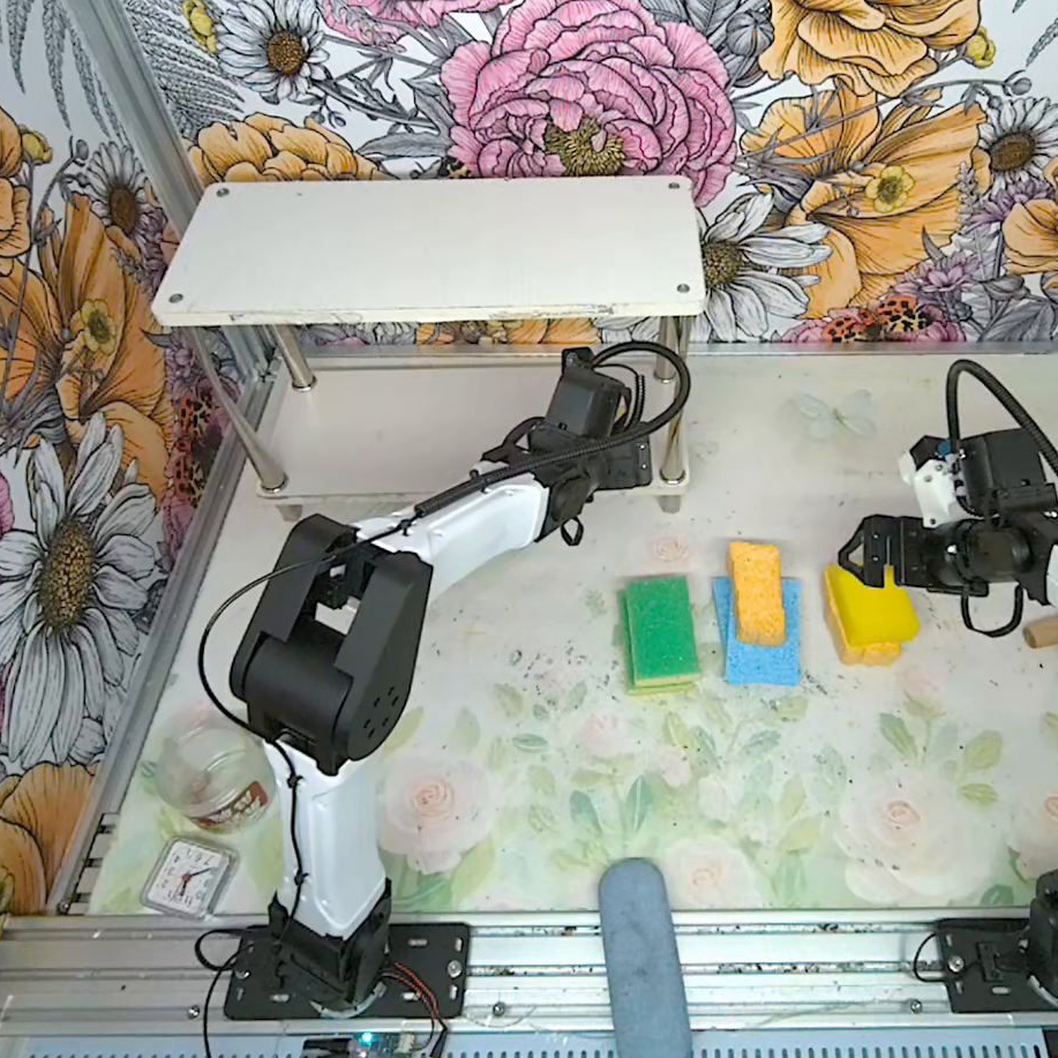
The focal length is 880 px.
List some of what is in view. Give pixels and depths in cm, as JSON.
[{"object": "grey oval pad", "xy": [646, 983], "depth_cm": 71.4}, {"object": "small white alarm clock", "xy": [185, 878], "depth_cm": 77.9}]
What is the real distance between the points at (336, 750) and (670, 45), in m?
0.781
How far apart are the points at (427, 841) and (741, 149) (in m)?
0.824
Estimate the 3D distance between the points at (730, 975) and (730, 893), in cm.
6.4
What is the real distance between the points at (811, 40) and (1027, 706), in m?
0.744
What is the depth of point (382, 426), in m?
1.087
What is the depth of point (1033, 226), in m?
1.141
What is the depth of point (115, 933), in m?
0.781
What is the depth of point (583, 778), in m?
0.862
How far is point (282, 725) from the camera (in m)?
0.531
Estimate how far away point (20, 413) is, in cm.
80.5
